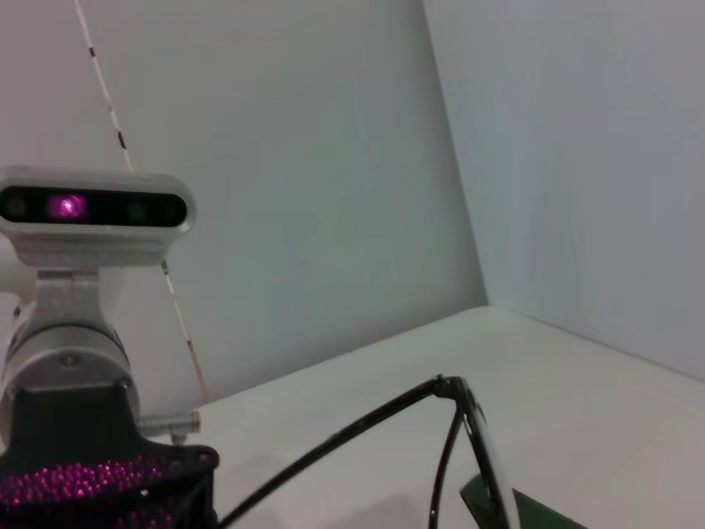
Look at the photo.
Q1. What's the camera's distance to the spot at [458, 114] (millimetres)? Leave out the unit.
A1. 780

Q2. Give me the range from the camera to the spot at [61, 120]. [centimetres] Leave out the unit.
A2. 63.6

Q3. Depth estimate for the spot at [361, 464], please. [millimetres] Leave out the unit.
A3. 555

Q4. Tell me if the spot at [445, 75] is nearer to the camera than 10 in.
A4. Nope.

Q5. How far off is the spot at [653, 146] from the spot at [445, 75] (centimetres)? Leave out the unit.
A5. 30.5

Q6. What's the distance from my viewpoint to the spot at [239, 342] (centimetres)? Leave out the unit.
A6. 74.6

